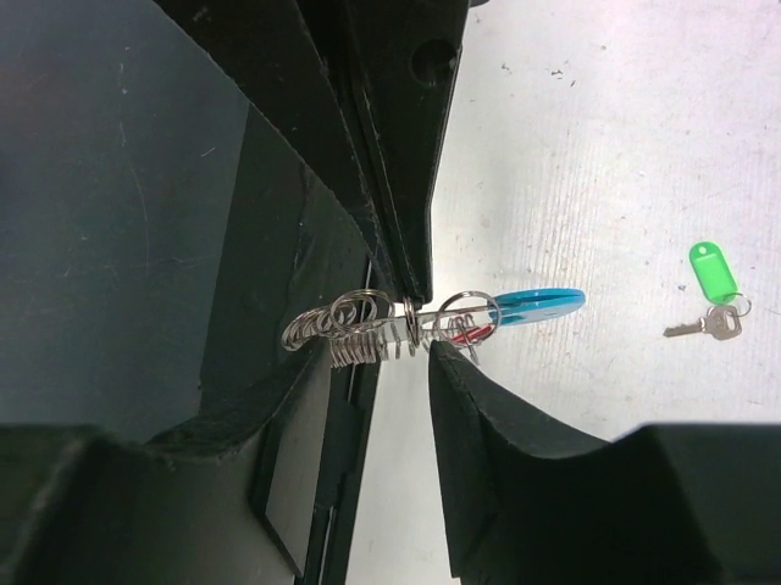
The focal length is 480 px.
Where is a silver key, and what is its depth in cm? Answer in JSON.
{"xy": [723, 322], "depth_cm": 35.5}
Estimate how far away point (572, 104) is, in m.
0.392
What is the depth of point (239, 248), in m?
0.426
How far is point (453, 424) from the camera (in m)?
0.099
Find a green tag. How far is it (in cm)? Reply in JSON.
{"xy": [720, 287], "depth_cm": 35.7}
